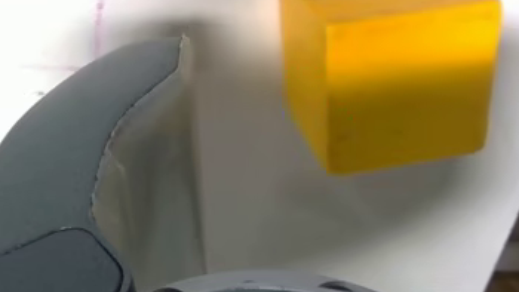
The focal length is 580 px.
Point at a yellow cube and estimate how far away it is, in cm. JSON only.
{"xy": [389, 43], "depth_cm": 13.0}
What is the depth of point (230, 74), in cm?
17.1
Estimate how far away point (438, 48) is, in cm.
13.2
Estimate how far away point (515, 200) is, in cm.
20.5
